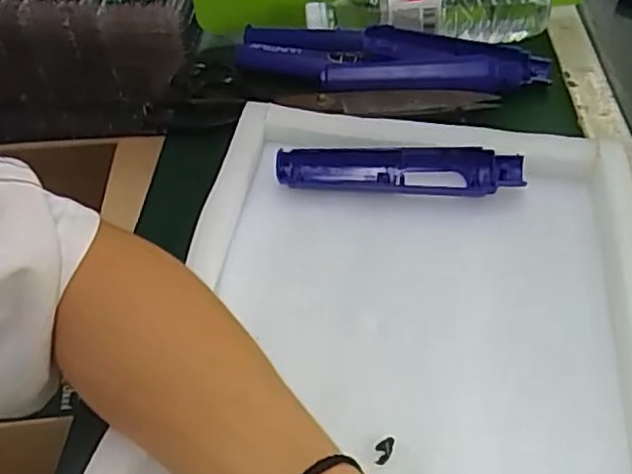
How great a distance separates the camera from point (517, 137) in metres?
0.467

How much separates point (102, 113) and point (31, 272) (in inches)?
27.01

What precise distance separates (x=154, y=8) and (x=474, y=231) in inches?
24.15

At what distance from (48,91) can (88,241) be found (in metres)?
0.690

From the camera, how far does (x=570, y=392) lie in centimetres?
35.9

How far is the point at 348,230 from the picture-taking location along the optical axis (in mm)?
448

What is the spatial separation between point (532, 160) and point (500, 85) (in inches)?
4.87

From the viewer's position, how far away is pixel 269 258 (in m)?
0.432

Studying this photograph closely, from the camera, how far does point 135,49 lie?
2.907 ft

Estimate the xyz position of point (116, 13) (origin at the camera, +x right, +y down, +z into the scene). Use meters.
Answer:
(-0.264, -0.296, 0.881)

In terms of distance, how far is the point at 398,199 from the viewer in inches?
18.17

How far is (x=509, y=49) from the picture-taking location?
0.588 meters

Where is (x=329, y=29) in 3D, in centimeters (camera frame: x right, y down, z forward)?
(1.3, -19.4, 61.0)

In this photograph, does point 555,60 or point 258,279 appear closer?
point 258,279

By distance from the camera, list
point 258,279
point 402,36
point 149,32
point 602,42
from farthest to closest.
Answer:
point 149,32
point 602,42
point 402,36
point 258,279

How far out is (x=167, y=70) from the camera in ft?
2.930

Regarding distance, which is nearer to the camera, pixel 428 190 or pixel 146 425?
pixel 146 425

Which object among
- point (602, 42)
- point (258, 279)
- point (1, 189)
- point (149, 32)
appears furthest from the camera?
point (149, 32)

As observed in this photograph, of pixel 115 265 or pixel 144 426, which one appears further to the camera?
pixel 115 265

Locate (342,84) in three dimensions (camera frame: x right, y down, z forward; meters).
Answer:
(0.023, -0.133, 0.567)

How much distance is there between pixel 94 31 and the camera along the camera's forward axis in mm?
888

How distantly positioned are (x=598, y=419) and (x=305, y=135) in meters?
0.273

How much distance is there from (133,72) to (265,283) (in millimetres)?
591
